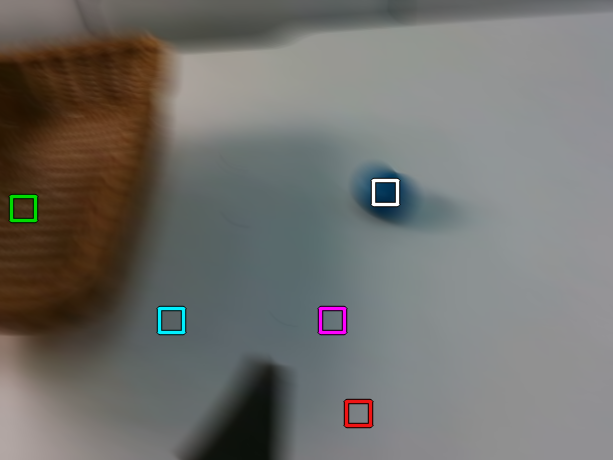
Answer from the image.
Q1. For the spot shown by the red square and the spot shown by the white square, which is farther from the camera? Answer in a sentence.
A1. Looking at the spot shown by the red square and the spot shown by the white square, the one further back is the spot shown by the white square.

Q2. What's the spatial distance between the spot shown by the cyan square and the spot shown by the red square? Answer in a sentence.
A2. The spot shown by the red square lies at a distance from the spot shown by the cyan square of about 16cm.

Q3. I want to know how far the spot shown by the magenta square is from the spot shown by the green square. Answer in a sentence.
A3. The segment joining the spot shown by the magenta square and the spot shown by the green square has a length of 31cm.

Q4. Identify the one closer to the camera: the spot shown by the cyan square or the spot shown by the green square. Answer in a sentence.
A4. Weighing the spot shown by the cyan square against the spot shown by the green square for camera distance, the nearer is the spot shown by the cyan square.

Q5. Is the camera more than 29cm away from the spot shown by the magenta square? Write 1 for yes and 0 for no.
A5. 1

